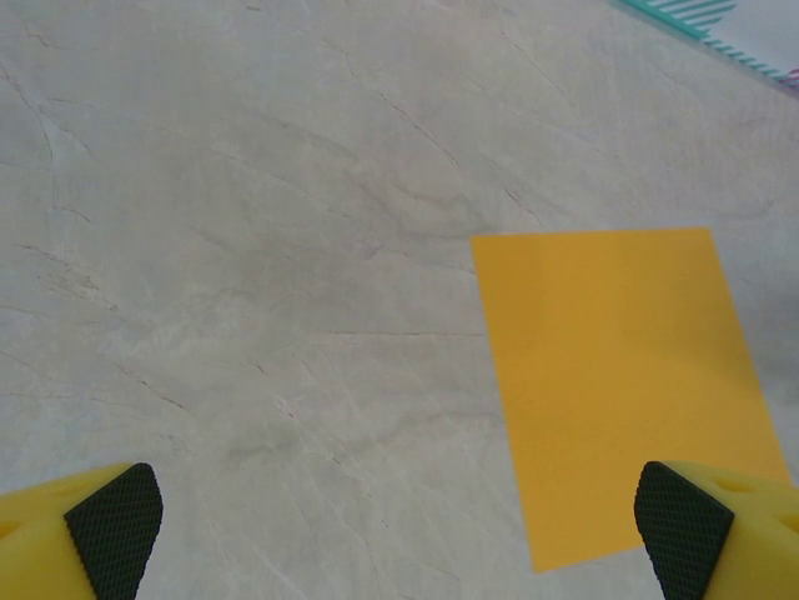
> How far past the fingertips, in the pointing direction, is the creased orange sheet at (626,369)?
18.5 cm
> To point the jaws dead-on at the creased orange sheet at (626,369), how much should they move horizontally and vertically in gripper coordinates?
Right: 14.4 cm, then down: 9.8 cm
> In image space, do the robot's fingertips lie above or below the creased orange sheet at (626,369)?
Below
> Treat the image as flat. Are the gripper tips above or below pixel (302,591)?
Above
